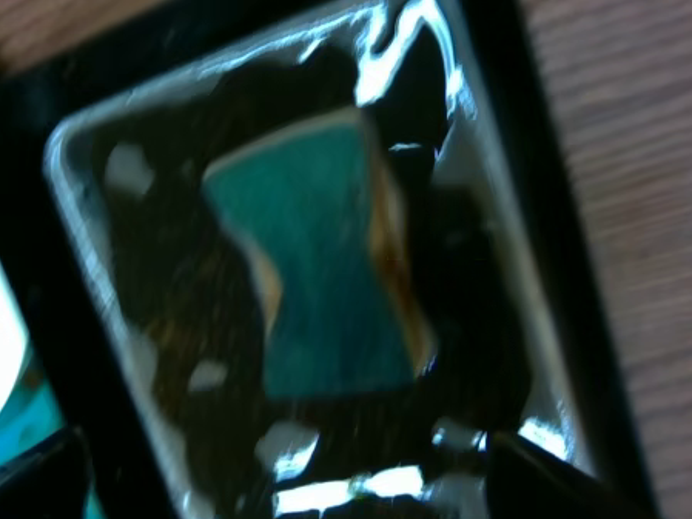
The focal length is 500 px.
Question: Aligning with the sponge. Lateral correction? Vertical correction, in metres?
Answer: Just 0.012 meters to the right and 0.004 meters up.

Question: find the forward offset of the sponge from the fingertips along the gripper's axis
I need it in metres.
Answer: Roughly 0.085 meters.

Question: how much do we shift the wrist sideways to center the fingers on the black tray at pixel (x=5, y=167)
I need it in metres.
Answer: Best guess: 0.107 meters to the left.

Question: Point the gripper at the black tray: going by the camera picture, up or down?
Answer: Head up to aim at the black tray.

